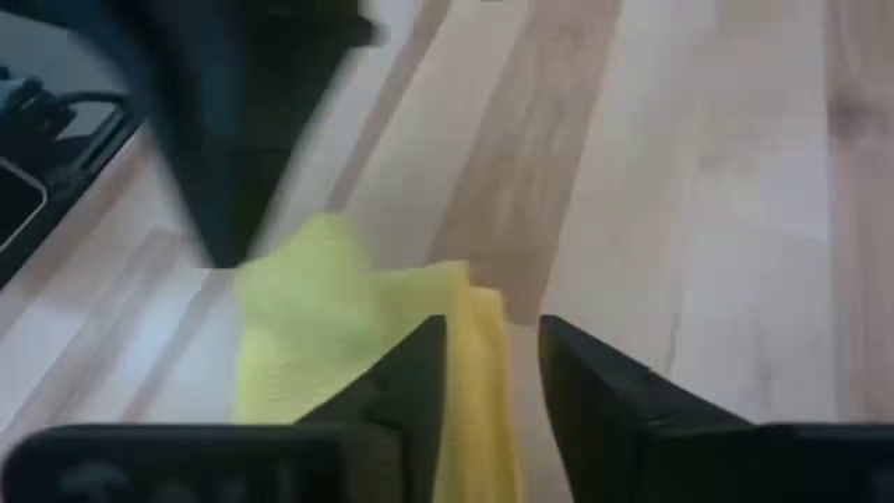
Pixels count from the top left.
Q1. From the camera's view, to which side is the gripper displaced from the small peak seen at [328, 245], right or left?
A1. Right.

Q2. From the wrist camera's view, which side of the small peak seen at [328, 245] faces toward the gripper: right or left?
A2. Right.

